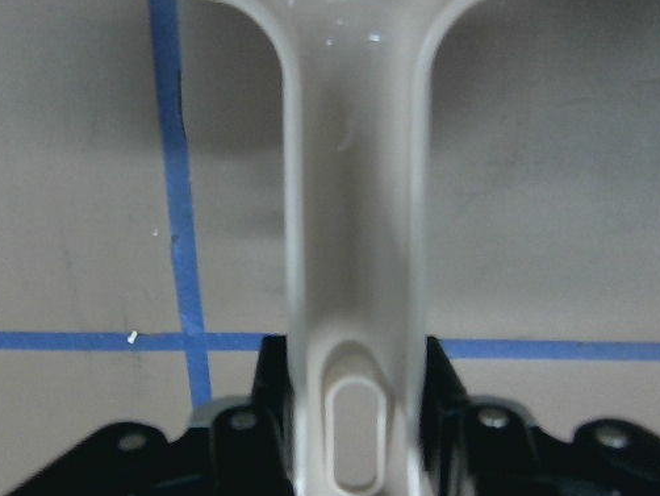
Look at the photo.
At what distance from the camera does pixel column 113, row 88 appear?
roughly 0.222 m
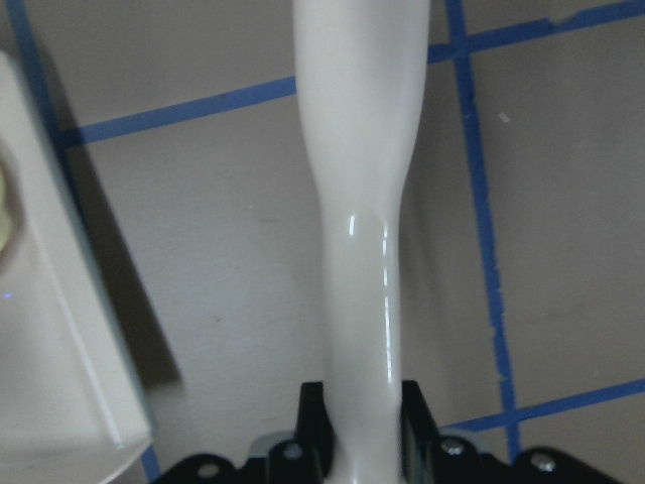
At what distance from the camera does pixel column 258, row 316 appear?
roughly 0.289 m
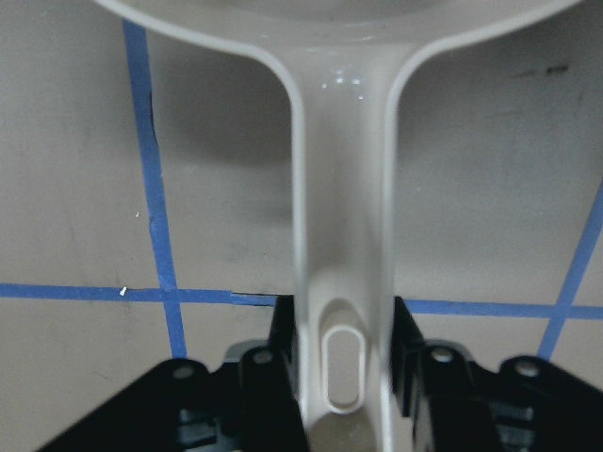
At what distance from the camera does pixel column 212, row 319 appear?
roughly 0.266 m
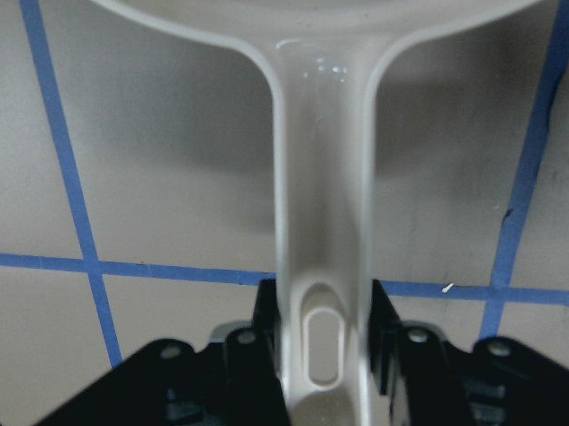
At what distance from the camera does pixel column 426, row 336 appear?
roughly 0.106 m
